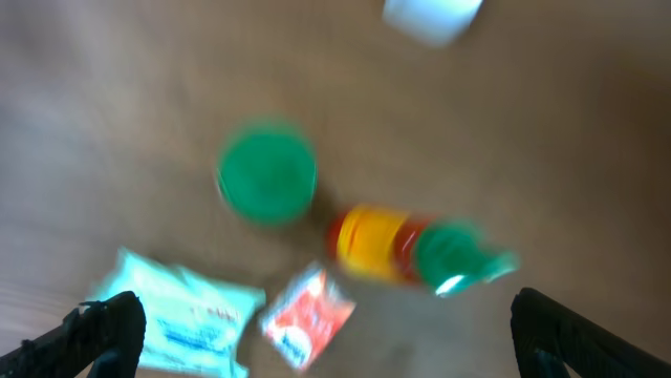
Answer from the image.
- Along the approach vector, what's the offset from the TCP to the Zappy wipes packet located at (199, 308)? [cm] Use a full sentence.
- Ignoring sideways offset, the Zappy wipes packet located at (199, 308) is ahead of the fingertips along the gripper's axis by 12.4 cm.
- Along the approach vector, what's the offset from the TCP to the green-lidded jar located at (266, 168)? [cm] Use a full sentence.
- Ignoring sideways offset, the green-lidded jar located at (266, 168) is ahead of the fingertips along the gripper's axis by 14.3 cm.
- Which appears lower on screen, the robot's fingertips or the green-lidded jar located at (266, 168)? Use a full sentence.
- In the 2D image, the robot's fingertips appear lower than the green-lidded jar located at (266, 168).
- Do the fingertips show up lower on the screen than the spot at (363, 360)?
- No.
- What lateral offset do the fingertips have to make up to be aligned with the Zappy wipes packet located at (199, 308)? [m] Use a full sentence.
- To line the gripper up with the Zappy wipes packet located at (199, 308), it needs to move 0.105 m to the left.
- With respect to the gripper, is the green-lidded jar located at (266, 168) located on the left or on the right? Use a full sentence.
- To grasp the green-lidded jar located at (266, 168), the jaws have to slide left.
